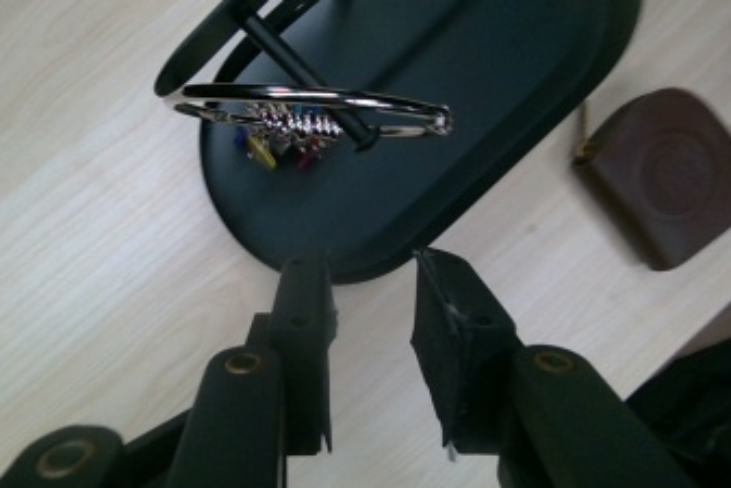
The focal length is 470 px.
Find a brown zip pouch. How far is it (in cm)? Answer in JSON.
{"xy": [660, 165], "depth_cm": 29.6}
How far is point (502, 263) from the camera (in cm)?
31.5
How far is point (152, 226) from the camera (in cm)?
27.6
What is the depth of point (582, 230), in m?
0.32
